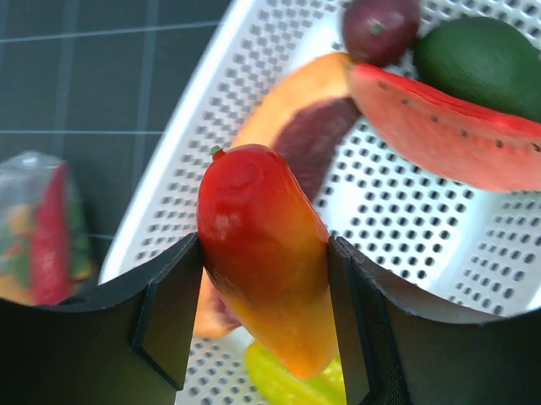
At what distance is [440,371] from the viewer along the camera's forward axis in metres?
0.056

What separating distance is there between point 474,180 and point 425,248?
0.213ft

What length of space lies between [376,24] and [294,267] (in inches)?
6.89

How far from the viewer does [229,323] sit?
0.265 m

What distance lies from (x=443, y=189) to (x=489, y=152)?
0.210 ft

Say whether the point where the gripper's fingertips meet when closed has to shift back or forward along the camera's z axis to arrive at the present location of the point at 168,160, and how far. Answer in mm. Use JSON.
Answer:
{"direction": "forward", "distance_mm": 77}

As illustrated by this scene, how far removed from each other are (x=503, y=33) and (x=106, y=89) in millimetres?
346

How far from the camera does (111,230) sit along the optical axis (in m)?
0.334

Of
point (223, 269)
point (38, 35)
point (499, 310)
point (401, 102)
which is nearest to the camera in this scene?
point (223, 269)

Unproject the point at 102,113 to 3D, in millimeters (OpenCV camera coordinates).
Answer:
(-176, -92, 343)

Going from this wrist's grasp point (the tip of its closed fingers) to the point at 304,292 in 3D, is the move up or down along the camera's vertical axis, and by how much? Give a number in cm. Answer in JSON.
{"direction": "down", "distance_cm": 1.9}

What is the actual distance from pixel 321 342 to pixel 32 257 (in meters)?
0.296

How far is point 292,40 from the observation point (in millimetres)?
269

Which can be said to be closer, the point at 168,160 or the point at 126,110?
the point at 168,160

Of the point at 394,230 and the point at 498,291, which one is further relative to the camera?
the point at 394,230

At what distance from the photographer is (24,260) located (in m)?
0.311

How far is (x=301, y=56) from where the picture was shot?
28.1 cm

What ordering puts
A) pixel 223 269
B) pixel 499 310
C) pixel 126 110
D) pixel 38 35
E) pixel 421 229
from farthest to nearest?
1. pixel 38 35
2. pixel 126 110
3. pixel 421 229
4. pixel 499 310
5. pixel 223 269

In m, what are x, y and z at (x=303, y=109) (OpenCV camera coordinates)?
(0.024, -0.073, 0.260)

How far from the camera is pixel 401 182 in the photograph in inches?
10.36

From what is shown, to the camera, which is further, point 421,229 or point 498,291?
point 421,229

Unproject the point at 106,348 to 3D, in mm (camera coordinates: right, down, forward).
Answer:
(-27, 24, 55)

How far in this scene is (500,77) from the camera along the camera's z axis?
0.663 feet

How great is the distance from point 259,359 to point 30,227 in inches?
9.85

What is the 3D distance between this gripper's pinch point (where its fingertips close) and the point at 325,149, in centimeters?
13.2

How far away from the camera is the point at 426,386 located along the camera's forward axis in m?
0.061

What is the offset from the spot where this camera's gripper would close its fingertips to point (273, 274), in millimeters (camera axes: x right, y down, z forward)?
(3, 10, -22)
